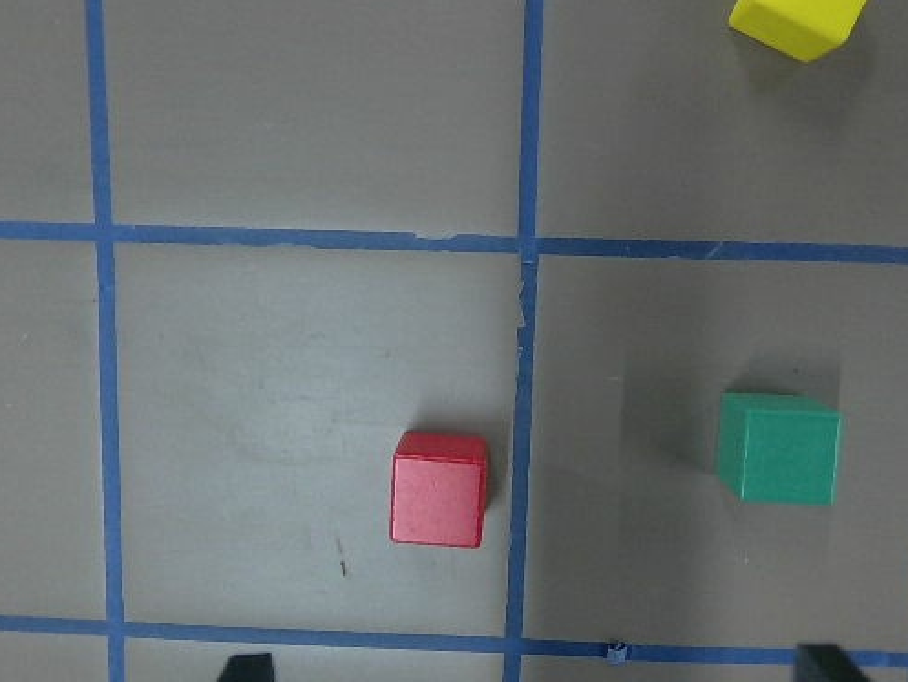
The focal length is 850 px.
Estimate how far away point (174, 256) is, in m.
0.478
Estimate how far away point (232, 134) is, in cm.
46.7
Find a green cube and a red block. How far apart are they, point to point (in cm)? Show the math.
Green cube: pixel (779, 437), depth ≈ 43.3 cm
Red block: pixel (439, 468), depth ≈ 44.2 cm
Difference in the image plane ≈ 17.5 cm
Depth difference = 44.2 - 43.3 = 0.9 cm
Total distance = sqrt(difference in the image plane^2 + depth difference^2) = sqrt(17.5^2 + 0.9^2) = 17.5 cm
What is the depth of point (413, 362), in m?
0.484
